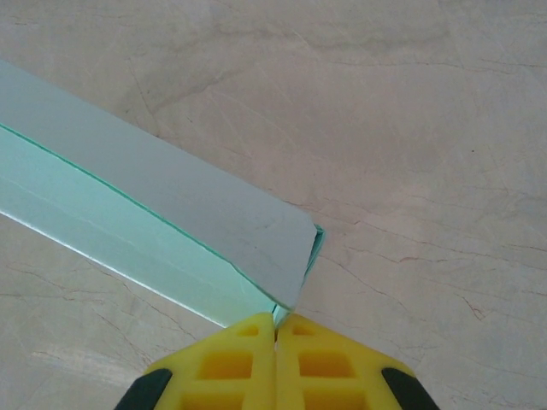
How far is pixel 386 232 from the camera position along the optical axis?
0.673ft

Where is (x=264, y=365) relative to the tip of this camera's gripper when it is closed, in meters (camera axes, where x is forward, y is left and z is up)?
(-0.027, 0.002, 0.004)

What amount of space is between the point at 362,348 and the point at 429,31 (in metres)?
0.23

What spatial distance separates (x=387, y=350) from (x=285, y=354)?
0.15 meters

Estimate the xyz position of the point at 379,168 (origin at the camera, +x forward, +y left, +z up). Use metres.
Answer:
(0.210, -0.069, 0.024)

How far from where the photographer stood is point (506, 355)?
195mm

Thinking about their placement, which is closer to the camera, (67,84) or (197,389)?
(197,389)

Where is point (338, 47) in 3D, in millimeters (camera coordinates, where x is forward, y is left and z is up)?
(219, -46, 104)

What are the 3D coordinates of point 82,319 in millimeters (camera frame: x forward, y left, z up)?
(204, 114, -70)

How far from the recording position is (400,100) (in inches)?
8.44

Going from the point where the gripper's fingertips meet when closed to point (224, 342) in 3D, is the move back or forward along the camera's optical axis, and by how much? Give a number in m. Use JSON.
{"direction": "back", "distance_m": 0.018}

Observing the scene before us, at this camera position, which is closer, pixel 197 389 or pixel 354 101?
pixel 197 389

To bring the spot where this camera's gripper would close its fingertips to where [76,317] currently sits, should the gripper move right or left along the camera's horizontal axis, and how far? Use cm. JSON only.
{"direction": "left", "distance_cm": 12.0}

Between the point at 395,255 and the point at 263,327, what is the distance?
0.475 feet

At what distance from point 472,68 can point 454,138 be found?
4.9 centimetres

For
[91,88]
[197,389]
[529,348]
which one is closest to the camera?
[197,389]

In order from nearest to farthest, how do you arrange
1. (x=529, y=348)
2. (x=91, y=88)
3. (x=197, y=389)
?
1. (x=197, y=389)
2. (x=529, y=348)
3. (x=91, y=88)

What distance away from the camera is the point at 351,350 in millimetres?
70

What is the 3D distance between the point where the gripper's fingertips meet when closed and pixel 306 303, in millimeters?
113

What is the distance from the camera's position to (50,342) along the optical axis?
0.20 m

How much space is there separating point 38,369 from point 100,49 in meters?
0.21

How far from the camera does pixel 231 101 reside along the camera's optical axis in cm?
21.7

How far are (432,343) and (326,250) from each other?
0.271 ft

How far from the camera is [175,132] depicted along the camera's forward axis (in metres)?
0.22

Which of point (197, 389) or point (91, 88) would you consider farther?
point (91, 88)

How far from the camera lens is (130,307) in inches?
8.02

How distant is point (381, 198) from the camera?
208 mm
